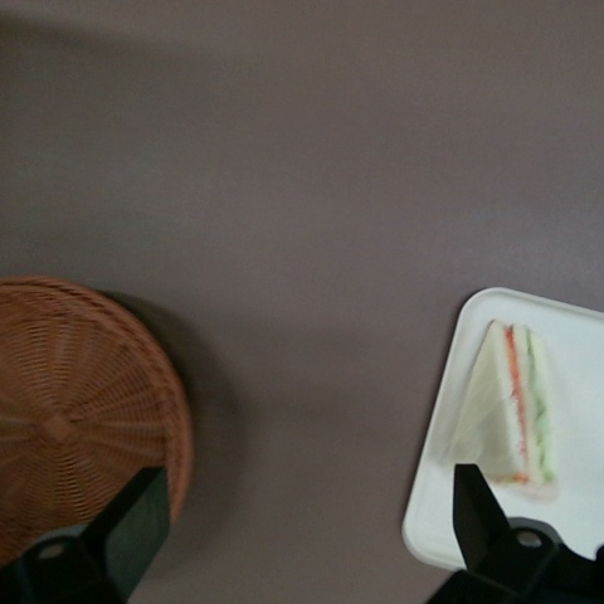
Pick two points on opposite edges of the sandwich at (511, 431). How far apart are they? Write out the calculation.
Actual size: about 13.5 cm
Opposite edges: (495, 483), (540, 344)
Apparent size = sqrt((540 - 495)^2 + (483 - 344)^2) = 146 px
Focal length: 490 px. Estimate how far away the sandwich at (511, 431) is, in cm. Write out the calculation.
Distance = focal length * actual size / apparent size = 490 * 13.5 / 146 = 45.3 cm
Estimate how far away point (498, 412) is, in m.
0.449
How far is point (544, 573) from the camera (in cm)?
9.5
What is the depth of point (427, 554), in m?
0.460
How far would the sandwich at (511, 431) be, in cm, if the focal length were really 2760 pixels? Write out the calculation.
Distance = focal length * actual size / apparent size = 2760 * 13.5 / 146 = 255.2 cm
